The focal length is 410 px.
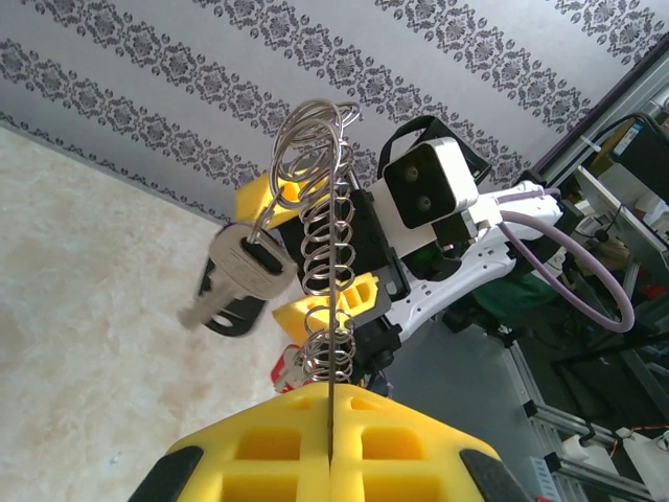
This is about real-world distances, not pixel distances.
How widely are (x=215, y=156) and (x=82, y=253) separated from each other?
0.991 feet

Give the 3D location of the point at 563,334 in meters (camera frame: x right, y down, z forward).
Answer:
(1.954, 0.658, 3.370)

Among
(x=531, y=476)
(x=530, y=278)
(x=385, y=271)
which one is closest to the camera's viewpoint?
(x=385, y=271)

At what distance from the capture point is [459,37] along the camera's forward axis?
0.642 metres

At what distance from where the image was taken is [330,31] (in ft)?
2.096

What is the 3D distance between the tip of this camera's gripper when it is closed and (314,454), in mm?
31

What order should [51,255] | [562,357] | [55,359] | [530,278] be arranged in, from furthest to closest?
[562,357] > [530,278] > [51,255] > [55,359]

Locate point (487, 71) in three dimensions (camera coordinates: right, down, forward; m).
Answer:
(0.264, -0.302, 0.674)

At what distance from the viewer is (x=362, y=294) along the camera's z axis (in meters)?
0.239

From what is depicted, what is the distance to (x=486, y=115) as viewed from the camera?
71.8 centimetres

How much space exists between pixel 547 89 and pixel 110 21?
719mm

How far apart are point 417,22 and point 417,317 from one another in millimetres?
450

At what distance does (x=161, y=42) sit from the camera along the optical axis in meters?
0.652

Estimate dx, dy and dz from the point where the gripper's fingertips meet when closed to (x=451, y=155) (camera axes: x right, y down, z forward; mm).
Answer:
(65, -87, 125)

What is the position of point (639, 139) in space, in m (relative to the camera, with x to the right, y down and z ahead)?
(0.620, -0.228, 0.809)

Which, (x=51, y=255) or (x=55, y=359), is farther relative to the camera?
(x=51, y=255)

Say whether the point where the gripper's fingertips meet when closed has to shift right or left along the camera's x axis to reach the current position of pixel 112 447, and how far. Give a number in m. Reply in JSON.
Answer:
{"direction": "left", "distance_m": 0.223}

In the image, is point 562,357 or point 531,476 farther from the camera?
point 562,357

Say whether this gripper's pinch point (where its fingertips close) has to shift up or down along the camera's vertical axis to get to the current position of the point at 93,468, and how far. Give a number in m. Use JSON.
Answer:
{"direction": "down", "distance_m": 0.176}

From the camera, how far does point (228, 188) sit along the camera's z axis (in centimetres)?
80.9

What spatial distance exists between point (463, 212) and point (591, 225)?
83.1 centimetres

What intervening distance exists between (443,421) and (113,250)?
0.602 m

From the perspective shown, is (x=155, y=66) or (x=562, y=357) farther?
(x=562, y=357)

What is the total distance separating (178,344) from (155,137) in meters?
0.406

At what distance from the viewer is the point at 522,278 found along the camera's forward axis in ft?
3.135

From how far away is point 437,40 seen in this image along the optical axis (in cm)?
64.4

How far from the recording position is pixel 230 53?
0.661 metres
